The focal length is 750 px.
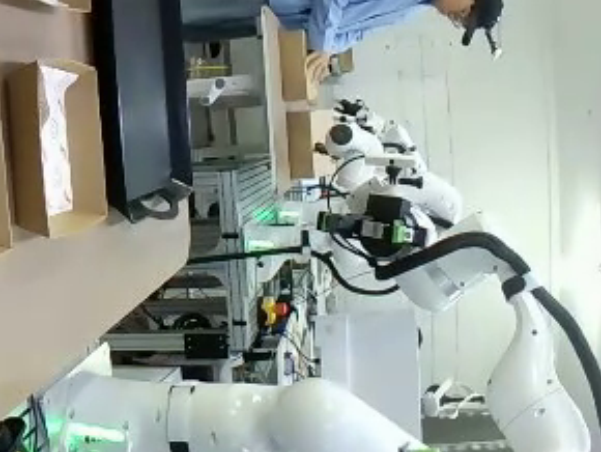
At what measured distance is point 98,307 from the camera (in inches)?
29.02

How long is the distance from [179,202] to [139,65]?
191 millimetres

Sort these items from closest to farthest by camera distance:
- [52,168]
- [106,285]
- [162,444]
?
[52,168] < [106,285] < [162,444]

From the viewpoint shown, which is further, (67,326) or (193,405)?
(193,405)

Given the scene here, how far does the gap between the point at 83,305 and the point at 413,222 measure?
1.689 ft

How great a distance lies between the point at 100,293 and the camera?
2.451 ft

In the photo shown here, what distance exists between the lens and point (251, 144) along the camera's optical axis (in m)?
3.203

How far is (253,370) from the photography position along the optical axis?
2628mm

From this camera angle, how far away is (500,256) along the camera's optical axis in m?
0.995

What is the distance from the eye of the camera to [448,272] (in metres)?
1.028

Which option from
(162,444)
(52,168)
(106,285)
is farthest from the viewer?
(162,444)

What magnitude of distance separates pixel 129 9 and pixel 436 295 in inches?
22.12

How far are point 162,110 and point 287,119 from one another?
5.375 ft

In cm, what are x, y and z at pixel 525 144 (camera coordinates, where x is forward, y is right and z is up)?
(492.4, 152.9, 54.9)

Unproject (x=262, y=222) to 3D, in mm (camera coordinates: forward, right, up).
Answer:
(2757, -139, 12)

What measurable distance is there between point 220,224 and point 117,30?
1.736 m

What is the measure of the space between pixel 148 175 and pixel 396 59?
4.194 m

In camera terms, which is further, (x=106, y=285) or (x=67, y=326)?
(x=106, y=285)

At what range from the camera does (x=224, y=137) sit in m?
3.231

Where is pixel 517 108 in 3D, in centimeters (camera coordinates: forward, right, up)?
(487.4, 146.4, 77.8)

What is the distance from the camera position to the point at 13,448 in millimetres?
748

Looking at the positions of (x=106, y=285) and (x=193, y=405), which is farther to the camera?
(x=193, y=405)

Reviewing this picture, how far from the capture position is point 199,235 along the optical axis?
251.9 cm
